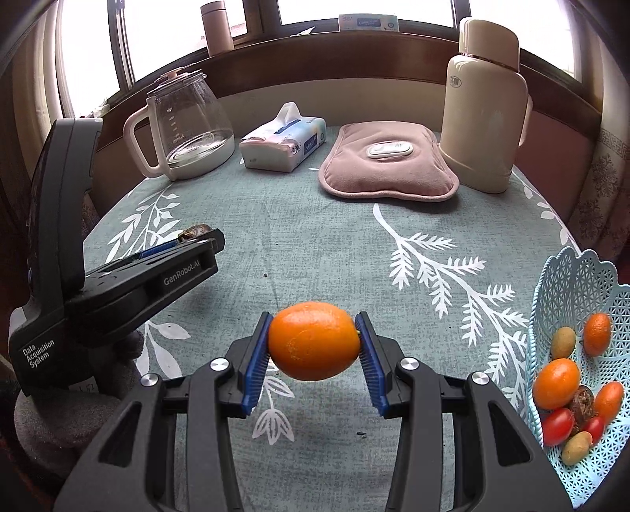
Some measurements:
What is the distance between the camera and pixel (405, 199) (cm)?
25.1
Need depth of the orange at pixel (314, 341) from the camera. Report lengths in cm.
9.2
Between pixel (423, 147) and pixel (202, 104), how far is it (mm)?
364
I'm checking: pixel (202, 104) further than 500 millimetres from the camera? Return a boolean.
False
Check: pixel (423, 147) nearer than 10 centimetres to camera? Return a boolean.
False
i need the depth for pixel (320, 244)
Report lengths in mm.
227
